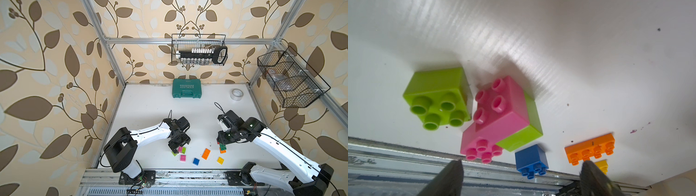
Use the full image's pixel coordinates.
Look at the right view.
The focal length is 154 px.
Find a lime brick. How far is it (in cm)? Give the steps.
Position in the image: (437, 98)
Endpoints: (434, 70), (440, 125)
Size in pixels = sqrt((440 - 434)**2 + (125 - 70)**2) = 55 px
Actual size ~ 3.4 cm
Distance = focal length * actual size / size in pixels = 154 * 3.4 / 55 = 9.5 cm
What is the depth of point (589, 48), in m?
0.110
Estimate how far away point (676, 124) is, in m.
0.213
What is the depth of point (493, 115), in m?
0.103
